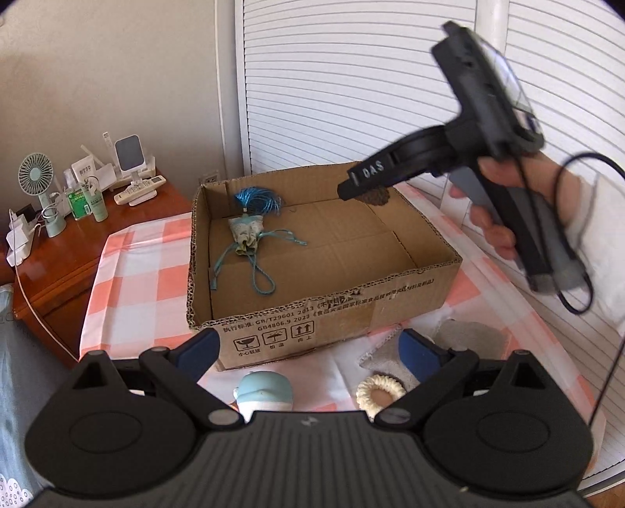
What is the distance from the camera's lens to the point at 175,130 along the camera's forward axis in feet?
2.668

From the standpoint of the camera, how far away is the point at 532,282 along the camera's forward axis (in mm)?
155

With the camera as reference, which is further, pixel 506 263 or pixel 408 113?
pixel 408 113

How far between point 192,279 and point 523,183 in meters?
0.257

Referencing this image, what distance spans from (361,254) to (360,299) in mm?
123

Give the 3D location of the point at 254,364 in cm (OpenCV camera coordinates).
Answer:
(-5.1, 9.6, 26.2)

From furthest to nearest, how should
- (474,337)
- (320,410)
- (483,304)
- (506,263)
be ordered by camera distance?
(506,263)
(483,304)
(474,337)
(320,410)

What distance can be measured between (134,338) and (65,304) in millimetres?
347

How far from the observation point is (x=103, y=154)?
26.59 inches

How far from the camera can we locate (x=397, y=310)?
27.2cm

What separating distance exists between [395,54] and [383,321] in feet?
1.573

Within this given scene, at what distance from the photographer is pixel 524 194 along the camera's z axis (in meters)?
0.134

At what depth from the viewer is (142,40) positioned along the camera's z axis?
55.4 cm

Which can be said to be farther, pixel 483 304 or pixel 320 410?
pixel 483 304

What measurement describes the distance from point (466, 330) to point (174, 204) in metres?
0.600

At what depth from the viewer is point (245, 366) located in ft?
0.863

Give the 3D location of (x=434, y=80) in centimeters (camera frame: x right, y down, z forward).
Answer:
(22.1, -31.9, 40.3)

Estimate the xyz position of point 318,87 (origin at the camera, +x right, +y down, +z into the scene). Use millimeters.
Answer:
(25, -420, 610)

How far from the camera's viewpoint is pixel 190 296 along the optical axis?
22.7 centimetres

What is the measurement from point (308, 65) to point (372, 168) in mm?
601

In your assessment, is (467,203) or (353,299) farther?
(467,203)

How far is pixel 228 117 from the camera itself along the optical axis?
0.900 meters

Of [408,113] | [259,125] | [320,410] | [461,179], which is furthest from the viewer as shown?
[259,125]
